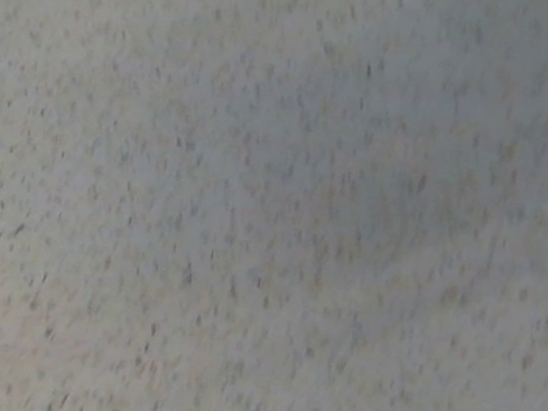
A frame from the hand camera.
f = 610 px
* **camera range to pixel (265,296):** 266 millimeters.
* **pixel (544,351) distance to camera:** 233 millimeters.
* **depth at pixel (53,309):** 289 millimeters.
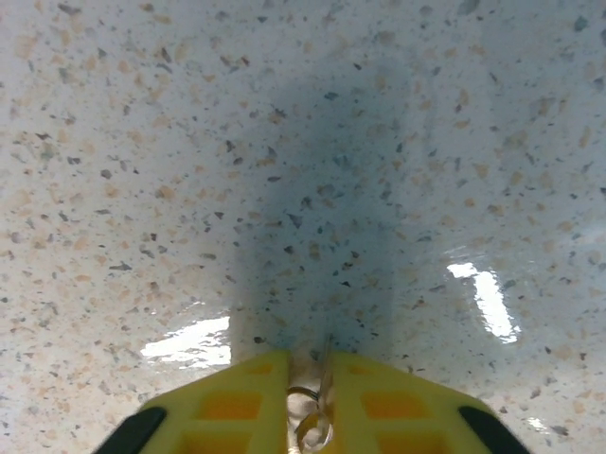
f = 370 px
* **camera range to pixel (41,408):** 104 millimeters.
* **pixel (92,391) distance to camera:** 101 millimeters.
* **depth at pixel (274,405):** 65 millimeters.
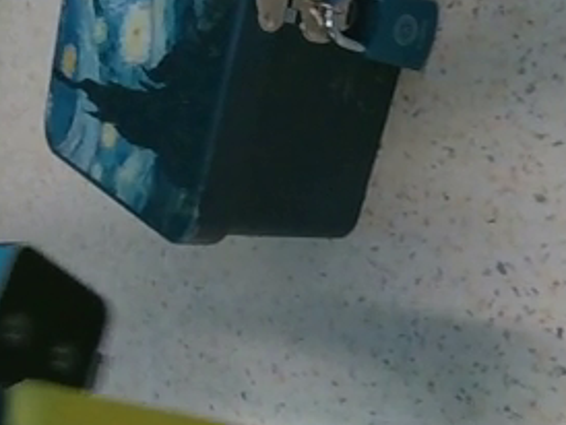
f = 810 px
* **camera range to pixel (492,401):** 259 millimeters.
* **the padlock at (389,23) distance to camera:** 273 millimeters.
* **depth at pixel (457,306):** 272 millimeters.
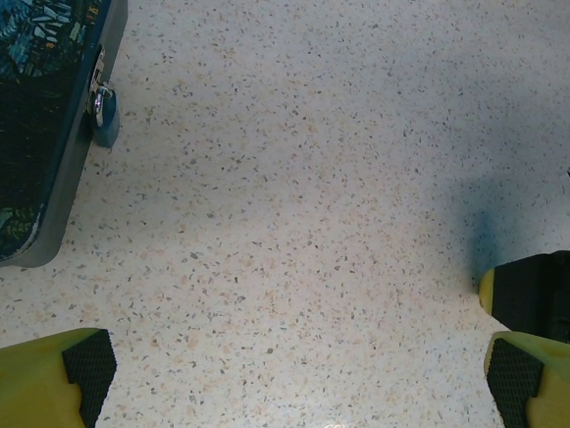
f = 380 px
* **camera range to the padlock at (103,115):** 194 millimeters.
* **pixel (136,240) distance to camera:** 217 millimeters.
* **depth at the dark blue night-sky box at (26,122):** 140 millimeters.
